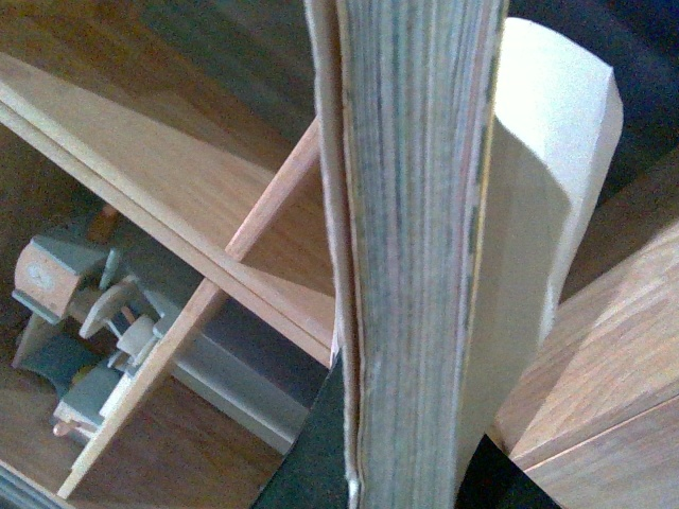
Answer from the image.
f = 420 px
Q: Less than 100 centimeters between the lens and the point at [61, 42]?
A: Yes
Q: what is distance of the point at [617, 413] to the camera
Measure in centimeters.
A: 37.0 centimeters
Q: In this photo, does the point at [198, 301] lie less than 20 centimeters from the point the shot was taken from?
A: No
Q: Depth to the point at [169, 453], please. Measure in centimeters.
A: 82.2 centimeters
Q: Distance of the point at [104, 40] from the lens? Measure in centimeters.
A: 49.1 centimeters
